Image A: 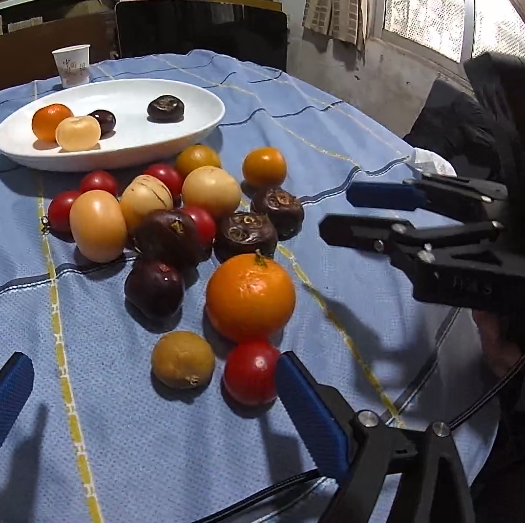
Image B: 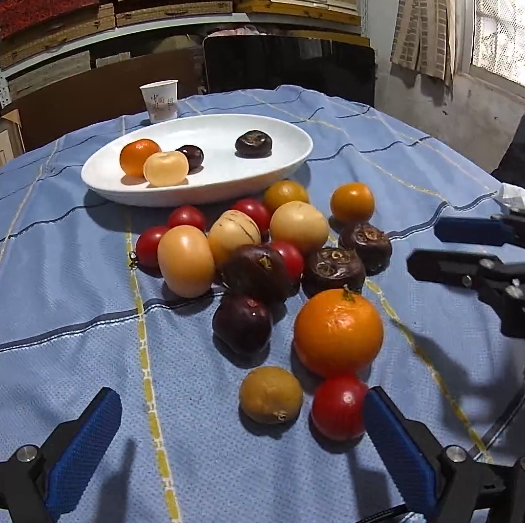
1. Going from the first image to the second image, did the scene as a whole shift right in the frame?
Yes
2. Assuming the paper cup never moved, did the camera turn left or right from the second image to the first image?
Right
